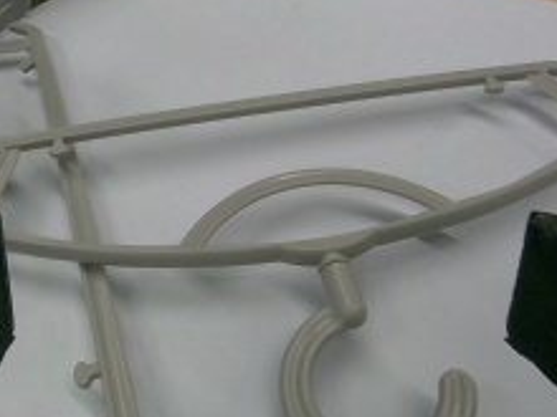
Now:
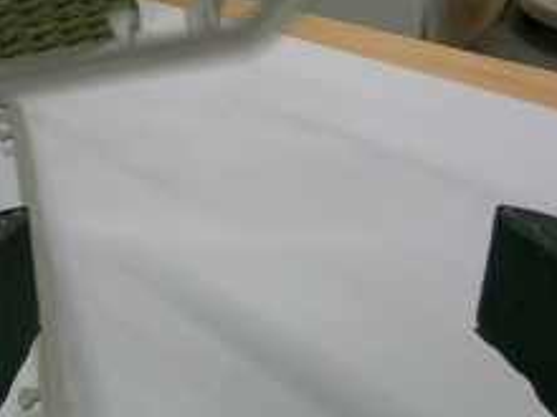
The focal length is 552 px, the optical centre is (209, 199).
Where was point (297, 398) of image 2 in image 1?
[395, 371]
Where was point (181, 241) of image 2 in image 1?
[240, 186]
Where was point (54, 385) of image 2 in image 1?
[114, 358]
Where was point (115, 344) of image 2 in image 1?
[176, 308]
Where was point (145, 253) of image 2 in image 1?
[200, 201]
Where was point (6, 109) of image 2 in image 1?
[25, 35]
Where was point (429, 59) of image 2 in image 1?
out of view
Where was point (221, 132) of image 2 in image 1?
[273, 59]
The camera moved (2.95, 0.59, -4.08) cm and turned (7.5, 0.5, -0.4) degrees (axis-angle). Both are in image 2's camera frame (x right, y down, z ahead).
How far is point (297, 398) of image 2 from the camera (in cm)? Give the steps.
Match in image 1: (395, 371)
Lens distortion: small
Without the rotation = (395, 371) rotated by (-7.5, -0.5, 0.4) degrees = (398, 455)
Parallax in x = 398 - 297 = 101 px
Pixels from centre = 398 - 209 = 189 px
Depth = (focal length × move right - pixels from centre × move ahead) / parallax = (552 × 2.95 - 189 × (-4.08)) / 101 = (1628.4 - (-771.12)) / 101 = 2399.52 / 101 = 23.8 cm
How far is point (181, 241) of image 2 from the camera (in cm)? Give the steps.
Match in image 1: (240, 186)
Lens distortion: small
Without the rotation = (240, 186) rotated by (-7.5, -0.5, 0.4) degrees = (235, 259)
Parallax in x = 235 - 181 = 54 px
Pixels from centre = 235 - 209 = 26 px
Depth = (focal length × move right - pixels from centre × move ahead) / parallax = (552 × 2.95 - 26 × (-4.08)) / 54 = (1628.4 - (-106.08)) / 54 = 1734.48 / 54 = 32.1 cm
